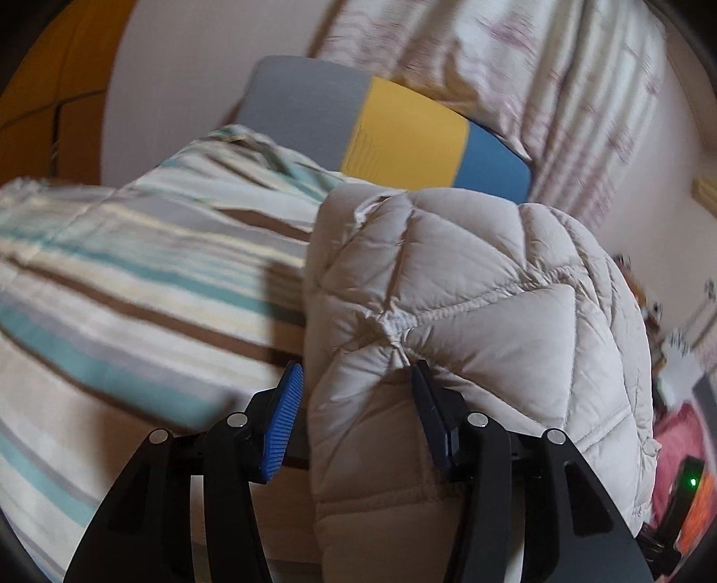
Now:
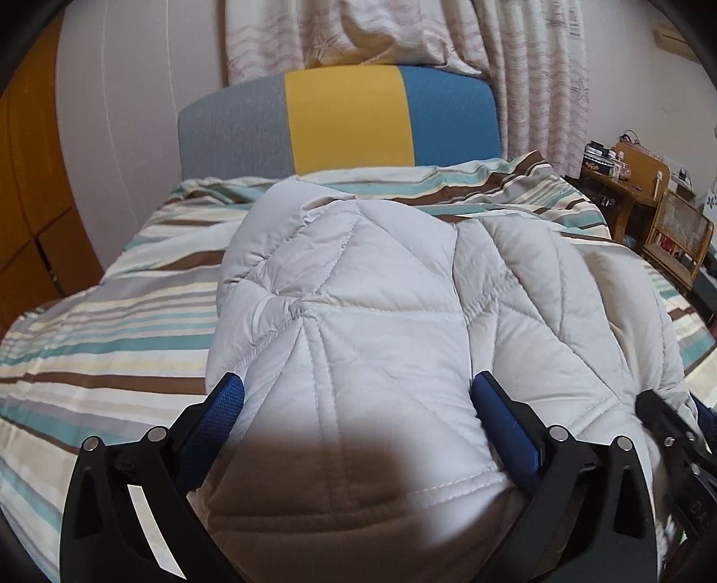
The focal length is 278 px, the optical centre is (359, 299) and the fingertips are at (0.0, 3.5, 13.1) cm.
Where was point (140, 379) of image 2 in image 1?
[208, 331]
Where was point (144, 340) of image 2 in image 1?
[209, 288]
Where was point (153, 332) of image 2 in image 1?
[220, 282]
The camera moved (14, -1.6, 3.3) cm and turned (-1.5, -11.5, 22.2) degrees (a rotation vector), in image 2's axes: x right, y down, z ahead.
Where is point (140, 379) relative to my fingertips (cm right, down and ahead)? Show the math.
Match in image 1: (208, 331)
Lens distortion: too large to triangulate
Depth by eye ≈ 18.9 cm
Right of the camera ≈ -20.3 cm
Down from the camera ≈ 7.4 cm
From the fingertips = (right, down, depth) − fingertips = (-20.3, 7.4, 18.9) − (0.0, 3.5, 13.1) = (-20.3, 3.9, 5.8) cm
Would closing now pinch that exact spot? no
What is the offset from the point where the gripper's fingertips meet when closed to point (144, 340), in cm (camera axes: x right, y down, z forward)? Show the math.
Match in image 1: (209, 288)
Lens distortion: too large to triangulate
Depth by eye ≈ 22.9 cm
Right of the camera ≈ -23.0 cm
Down from the camera ≈ 4.4 cm
From the fingertips = (right, down, depth) − fingertips = (-23.0, 4.4, 22.9) − (0.0, 3.5, 13.1) = (-23.0, 0.9, 9.8) cm
Would closing now pinch that exact spot? no
